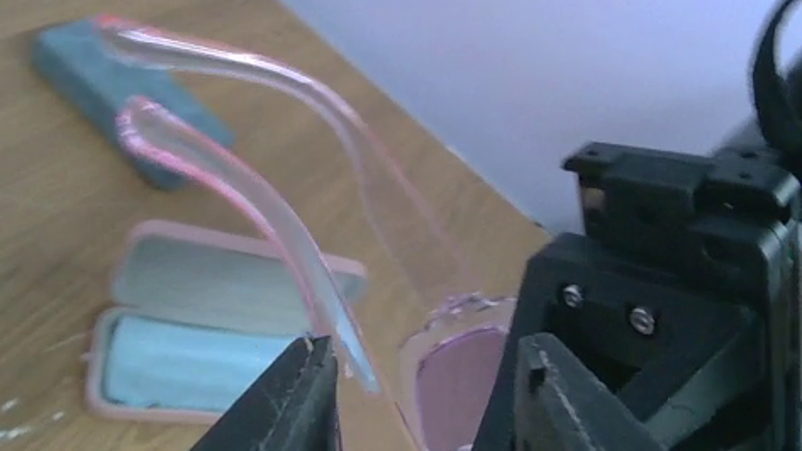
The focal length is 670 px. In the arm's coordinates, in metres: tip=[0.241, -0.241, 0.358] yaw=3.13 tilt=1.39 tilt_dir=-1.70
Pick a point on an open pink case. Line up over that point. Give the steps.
Open pink case: at (99, 355)
Spot straight below the gripper: below the image
Offset right in the image ≈ -0.027 m
Offset up in the image ≈ 0.185 m
Image right, in the arm's axes = (cos(yaw), sin(yaw)) = (cos(3.13), sin(3.13)) = (-1.000, 0.012)
Image up, in the arm's axes = (-sin(yaw), cos(yaw)) = (-0.012, -1.000)
Move = offset right × image right + offset up × image up = -0.027 × (-1.000, 0.012) + 0.185 × (-0.012, -1.000) = (0.025, -0.185) m
Target = tip + move = (0.241, -0.241) + (0.025, -0.185) = (0.266, -0.426) m
Length of the move = √(0.025² + (-0.185)²) = 0.187 m
Lined up before the move (within 0.02 m)? 0.187 ≥ 0.02, so no
